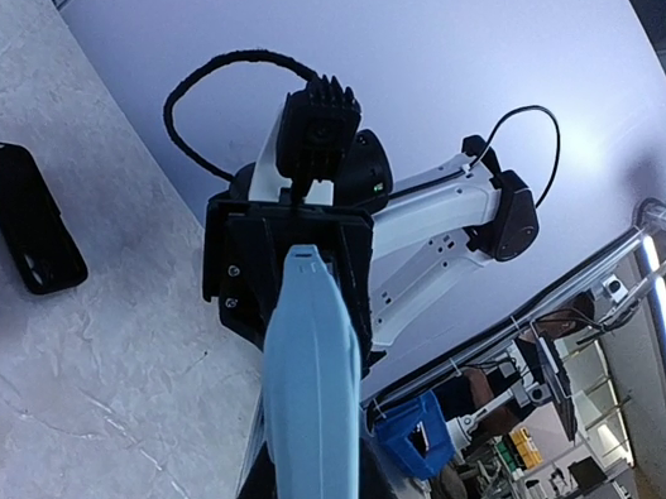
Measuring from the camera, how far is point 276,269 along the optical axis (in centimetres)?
23.4

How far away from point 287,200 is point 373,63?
1.750ft

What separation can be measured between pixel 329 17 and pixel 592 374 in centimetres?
545.9

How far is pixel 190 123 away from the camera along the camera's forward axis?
2.362 feet

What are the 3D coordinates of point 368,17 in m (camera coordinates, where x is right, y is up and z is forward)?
(0.063, 0.389, 0.680)

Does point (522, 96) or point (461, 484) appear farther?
point (461, 484)

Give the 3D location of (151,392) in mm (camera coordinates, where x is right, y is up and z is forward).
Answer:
(-162, -130, 367)

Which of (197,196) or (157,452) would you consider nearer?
(157,452)

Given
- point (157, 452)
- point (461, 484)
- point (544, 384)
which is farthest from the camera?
point (461, 484)

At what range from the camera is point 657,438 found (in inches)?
150.27

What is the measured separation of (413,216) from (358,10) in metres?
0.46

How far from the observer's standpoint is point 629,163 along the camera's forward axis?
2.456 feet

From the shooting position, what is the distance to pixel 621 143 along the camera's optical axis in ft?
2.42

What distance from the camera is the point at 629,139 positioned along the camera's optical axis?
735 mm

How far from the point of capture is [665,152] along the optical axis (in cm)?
74.1

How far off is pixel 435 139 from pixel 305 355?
726mm

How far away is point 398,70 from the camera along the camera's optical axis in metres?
0.70

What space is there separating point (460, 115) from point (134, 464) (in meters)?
0.69

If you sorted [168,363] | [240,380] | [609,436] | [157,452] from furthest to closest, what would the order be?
[609,436] → [240,380] → [168,363] → [157,452]

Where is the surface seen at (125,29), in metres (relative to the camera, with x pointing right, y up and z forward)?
(-0.370, 0.395, 0.676)

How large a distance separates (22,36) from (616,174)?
3.393 ft

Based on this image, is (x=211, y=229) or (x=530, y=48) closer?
(x=211, y=229)

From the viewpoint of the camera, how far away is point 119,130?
600 mm
